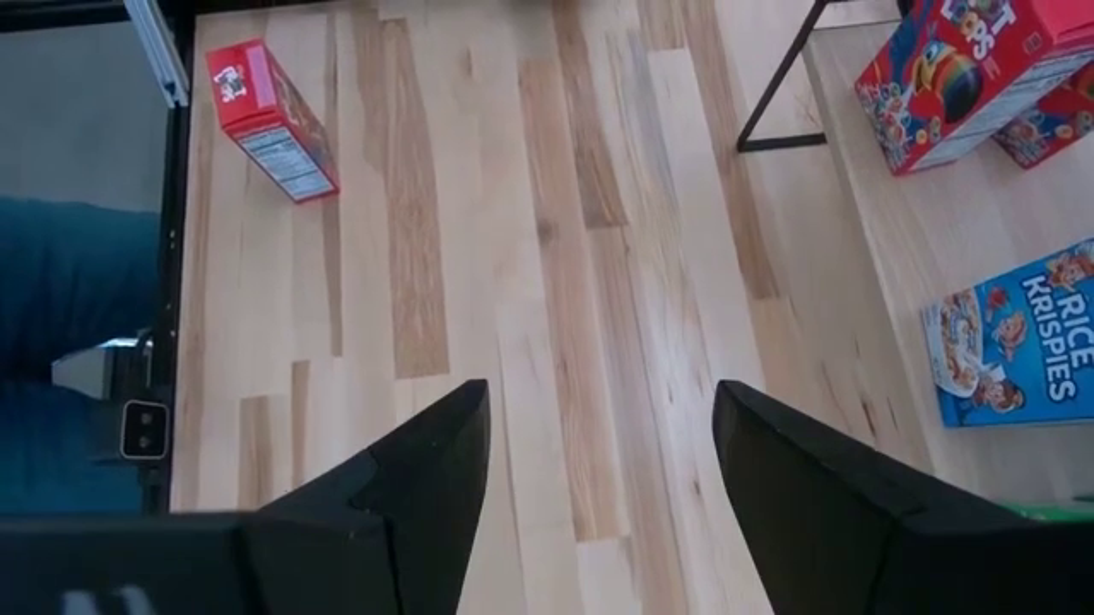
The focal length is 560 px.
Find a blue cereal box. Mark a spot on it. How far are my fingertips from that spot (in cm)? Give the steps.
Where the fingertips would meet: at (606, 405), depth ≈ 10.9 cm
Blue cereal box: at (1009, 327), depth ≈ 26.6 cm
Ahead = object depth − fingertip depth = 26.6 − 10.9 = 15.7 cm
Right of the fingertips ≈ 21.1 cm
Down from the fingertips ≈ -1.1 cm
Distance = √(ahead² + right² + down²) = √(15.7² + 21.1² + (-1.1)²) = 26.3 cm
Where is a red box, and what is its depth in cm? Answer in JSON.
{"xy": [270, 125], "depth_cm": 40.7}
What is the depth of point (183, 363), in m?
0.47
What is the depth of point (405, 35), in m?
0.56
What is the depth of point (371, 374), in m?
0.47
